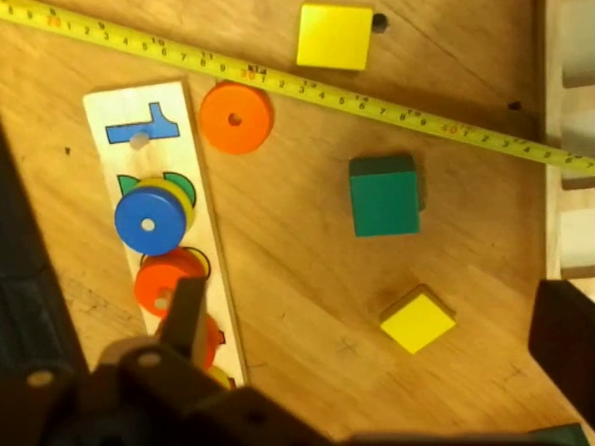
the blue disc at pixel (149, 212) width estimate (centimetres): 3.7
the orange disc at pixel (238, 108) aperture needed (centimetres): 3.7
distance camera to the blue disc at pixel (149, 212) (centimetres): 31.1
